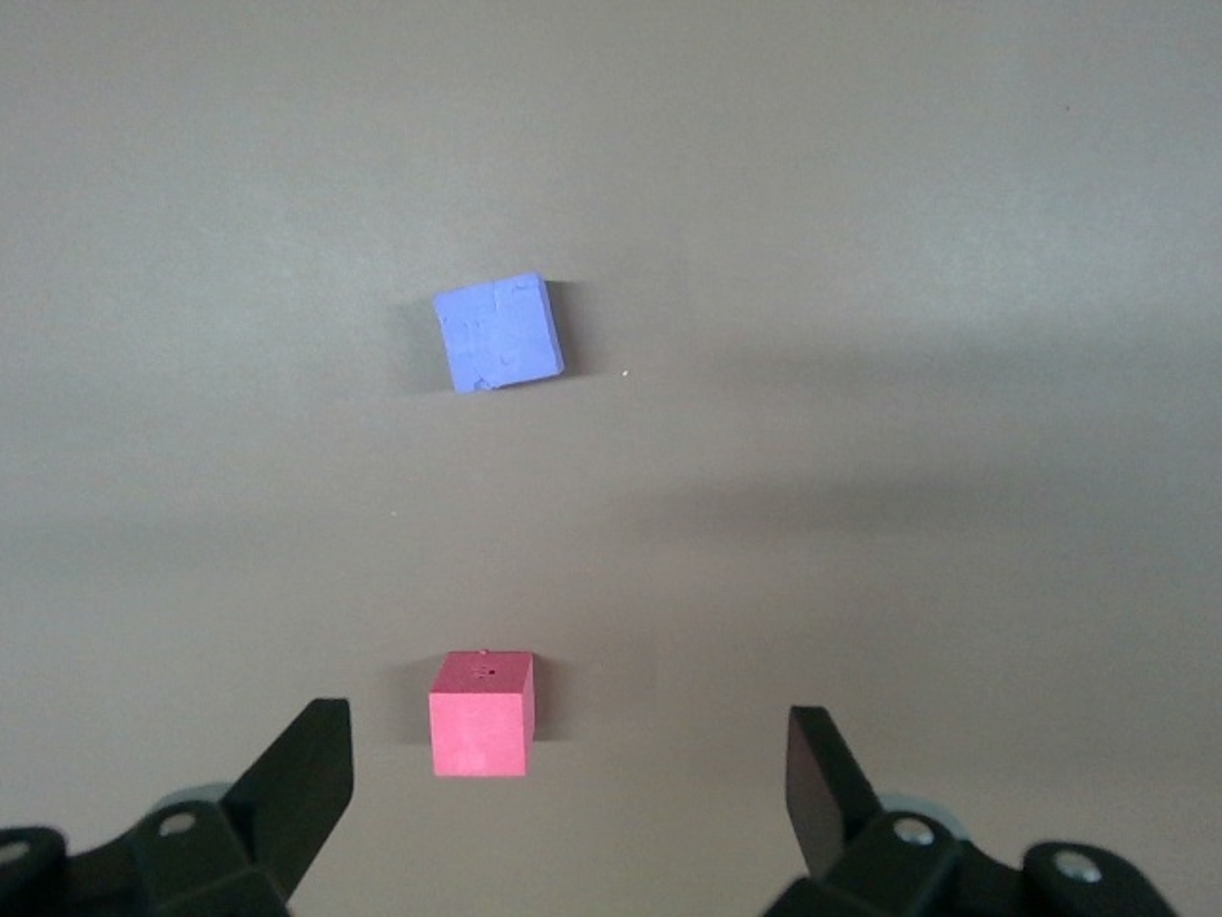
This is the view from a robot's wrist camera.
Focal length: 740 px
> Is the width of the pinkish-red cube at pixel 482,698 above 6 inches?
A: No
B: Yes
A: No
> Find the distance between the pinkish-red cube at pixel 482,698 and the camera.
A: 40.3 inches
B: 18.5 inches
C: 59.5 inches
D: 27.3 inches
B: 18.5 inches
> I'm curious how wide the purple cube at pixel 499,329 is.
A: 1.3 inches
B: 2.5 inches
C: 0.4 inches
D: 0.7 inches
B: 2.5 inches
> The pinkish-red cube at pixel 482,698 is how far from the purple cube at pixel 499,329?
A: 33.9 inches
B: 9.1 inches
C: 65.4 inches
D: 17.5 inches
B: 9.1 inches
